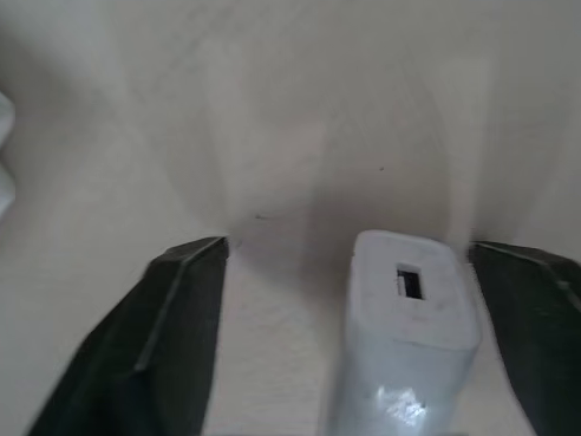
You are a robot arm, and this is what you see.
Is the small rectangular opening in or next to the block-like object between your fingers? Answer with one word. In
Judging by depth only, is the point at column 110, row 236 nearer to the viewer than the charger seen at column 407, row 333? Format: JSON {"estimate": false}
How far is the point at column 234, row 122 from where the picture was taken in centimetres? Roughly is fine. Format: JSON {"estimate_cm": 10}
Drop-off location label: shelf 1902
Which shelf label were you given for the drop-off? Shelf 1902
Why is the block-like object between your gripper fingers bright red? It isn't red; it is white.
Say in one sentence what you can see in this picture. Two dark gripper fingers are on either side of a white, block-like object with a small rectangular slot, over a pale surface, with part of something white at the left edge.
is the point at column 314, row 320 nearer to camera compared to the point at column 498, row 138
Format: JSON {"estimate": false}
